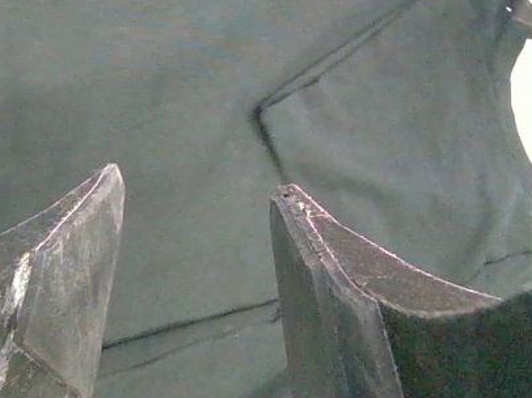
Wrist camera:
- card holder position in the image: Not in the image
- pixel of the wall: No wall in view
